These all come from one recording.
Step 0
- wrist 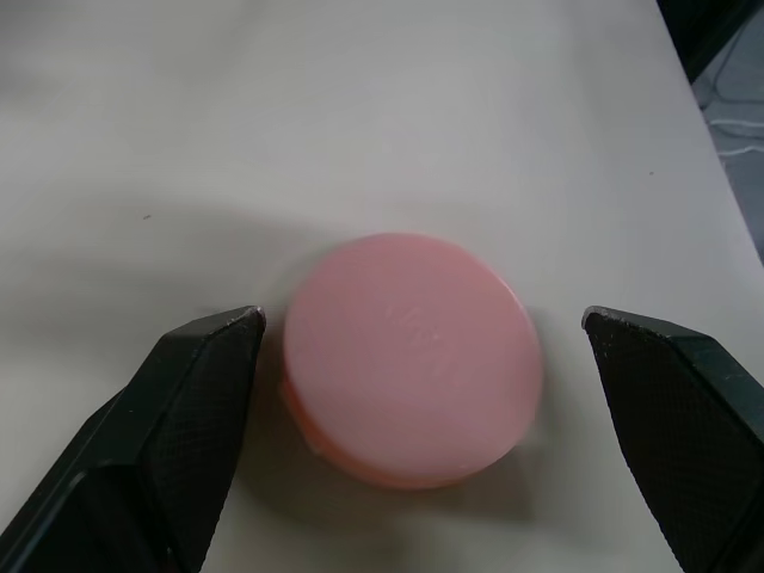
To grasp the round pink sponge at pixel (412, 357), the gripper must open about 51 millimetres.
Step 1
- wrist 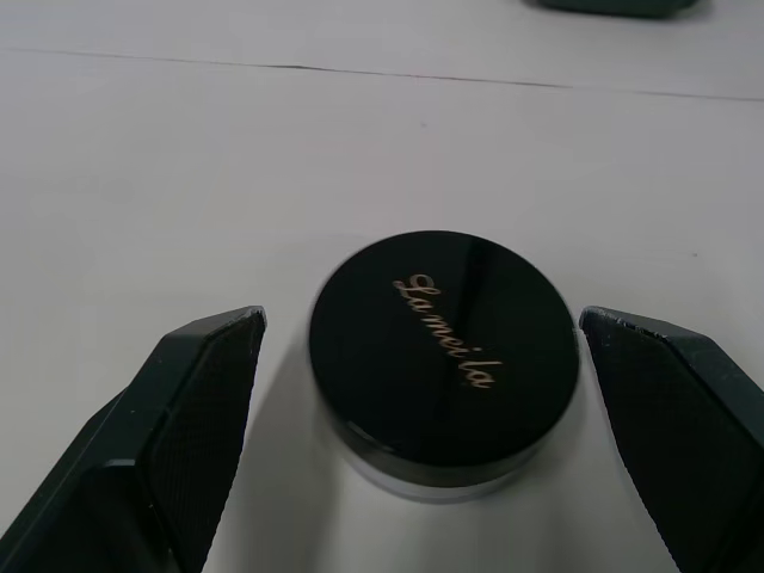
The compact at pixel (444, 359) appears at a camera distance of 90 millimetres.
